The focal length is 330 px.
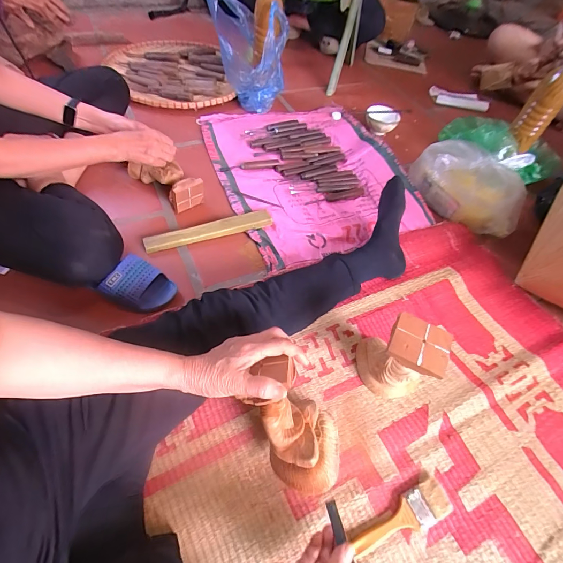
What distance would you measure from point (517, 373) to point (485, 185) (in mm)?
425

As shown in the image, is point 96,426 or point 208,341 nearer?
point 96,426

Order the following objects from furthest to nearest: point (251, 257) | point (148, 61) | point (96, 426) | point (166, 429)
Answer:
point (148, 61) > point (251, 257) > point (166, 429) > point (96, 426)

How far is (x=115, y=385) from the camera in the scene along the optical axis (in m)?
0.356

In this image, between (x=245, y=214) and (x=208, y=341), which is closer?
(x=208, y=341)

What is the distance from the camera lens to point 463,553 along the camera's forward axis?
45.0 centimetres

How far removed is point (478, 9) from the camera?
5.220 ft

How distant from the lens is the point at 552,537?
467mm

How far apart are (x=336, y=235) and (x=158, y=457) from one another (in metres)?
0.551

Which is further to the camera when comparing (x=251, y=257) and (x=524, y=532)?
(x=251, y=257)

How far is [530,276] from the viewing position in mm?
692

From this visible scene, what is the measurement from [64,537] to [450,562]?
479 mm

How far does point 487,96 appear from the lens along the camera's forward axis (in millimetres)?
1223

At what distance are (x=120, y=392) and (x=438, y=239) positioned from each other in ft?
2.363

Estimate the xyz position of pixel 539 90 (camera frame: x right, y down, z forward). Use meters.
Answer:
(0.654, -0.485, 0.829)

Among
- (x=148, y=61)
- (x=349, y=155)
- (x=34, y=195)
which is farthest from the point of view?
(x=148, y=61)

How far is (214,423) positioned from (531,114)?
106.9cm

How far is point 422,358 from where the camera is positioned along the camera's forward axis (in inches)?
17.06

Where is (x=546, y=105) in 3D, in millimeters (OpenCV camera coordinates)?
(674, -448, 833)

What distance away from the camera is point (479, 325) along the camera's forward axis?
674mm

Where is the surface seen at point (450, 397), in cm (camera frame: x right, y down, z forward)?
(29.5, 20.3, 57.2)

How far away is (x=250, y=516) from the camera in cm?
45.3

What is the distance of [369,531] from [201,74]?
1308 mm
